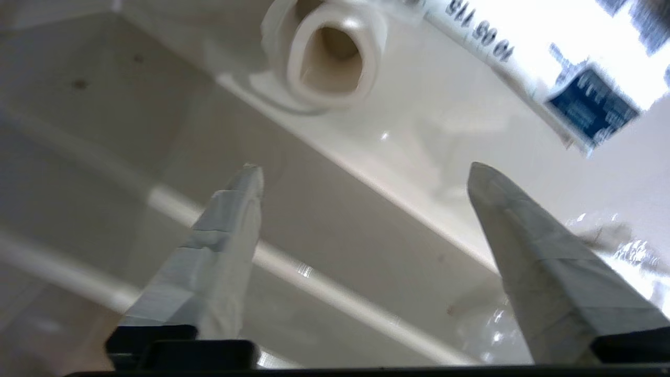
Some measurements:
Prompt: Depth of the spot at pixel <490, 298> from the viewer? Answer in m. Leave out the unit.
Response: 0.384

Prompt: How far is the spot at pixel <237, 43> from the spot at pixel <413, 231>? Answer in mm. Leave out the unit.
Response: 254

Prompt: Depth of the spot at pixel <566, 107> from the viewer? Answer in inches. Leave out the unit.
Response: 9.8

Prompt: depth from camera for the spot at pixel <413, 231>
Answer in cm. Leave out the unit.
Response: 36.9

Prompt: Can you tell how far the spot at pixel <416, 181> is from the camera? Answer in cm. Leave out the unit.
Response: 35.7

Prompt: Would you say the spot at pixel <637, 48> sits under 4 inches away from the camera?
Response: no

